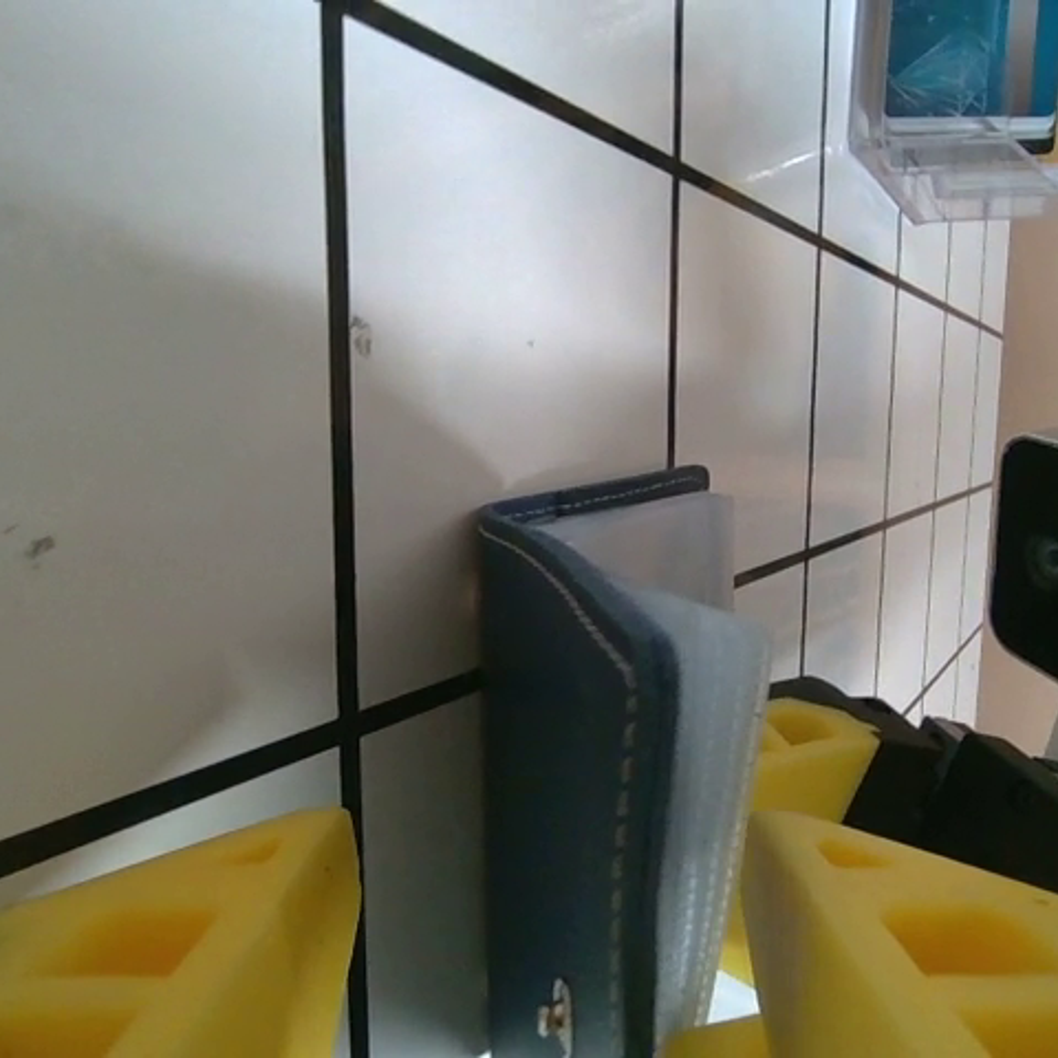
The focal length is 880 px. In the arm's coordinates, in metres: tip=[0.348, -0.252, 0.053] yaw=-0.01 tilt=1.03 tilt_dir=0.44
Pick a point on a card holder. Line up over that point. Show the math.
Card holder: at (598, 865)
Going straight down, the gripper lands at: (288, 772)
Offset right in the picture ≈ 0.016 m
Offset up in the picture ≈ -0.009 m
Picture right, in the arm's axes = (cos(yaw), sin(yaw)) = (cos(-0.01), sin(-0.01)) = (1.000, -0.010)
Picture up, in the arm's axes = (-sin(yaw), cos(yaw)) = (0.010, 1.000)
Move = offset right × picture right + offset up × picture up = 0.016 × (1.000, -0.010) + (-0.009) × (0.010, 1.000) = (0.016, -0.009) m
Goal = tip + move = (0.348, -0.252) + (0.016, -0.009) = (0.364, -0.261) m
Length of the move = √(0.016² + (-0.009)²) = 0.018 m
Lined up to begin with (within 0.02 m)? 0.018 < 0.02, so yes
